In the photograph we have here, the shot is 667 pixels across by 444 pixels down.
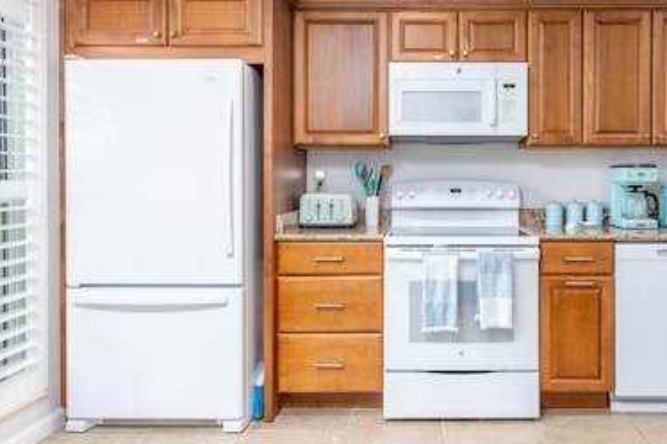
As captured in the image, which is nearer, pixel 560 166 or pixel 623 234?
pixel 623 234

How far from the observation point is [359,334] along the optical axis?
9.94 ft

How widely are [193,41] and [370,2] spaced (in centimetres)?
95

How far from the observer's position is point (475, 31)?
126 inches

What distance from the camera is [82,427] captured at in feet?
10.0

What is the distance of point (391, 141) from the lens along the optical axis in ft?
11.6

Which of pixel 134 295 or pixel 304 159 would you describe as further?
pixel 304 159

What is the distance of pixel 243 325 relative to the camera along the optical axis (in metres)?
2.91

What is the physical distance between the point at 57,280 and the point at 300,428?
1365 mm

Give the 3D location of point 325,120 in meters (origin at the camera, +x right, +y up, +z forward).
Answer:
(-0.03, 0.56, 3.35)

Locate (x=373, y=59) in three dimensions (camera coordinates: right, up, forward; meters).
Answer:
(0.23, 0.89, 3.29)

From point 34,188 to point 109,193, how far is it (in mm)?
331

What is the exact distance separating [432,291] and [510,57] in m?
1.36

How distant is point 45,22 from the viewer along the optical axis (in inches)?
118

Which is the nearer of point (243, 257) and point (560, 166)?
point (243, 257)

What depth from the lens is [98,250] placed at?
2961 millimetres

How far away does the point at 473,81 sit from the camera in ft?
10.5

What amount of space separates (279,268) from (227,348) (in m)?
0.45

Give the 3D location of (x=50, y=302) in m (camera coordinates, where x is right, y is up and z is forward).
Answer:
(-1.32, -0.38, 3.07)

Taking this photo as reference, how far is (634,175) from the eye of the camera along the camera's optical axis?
10.2 feet

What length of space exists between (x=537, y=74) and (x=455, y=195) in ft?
2.67
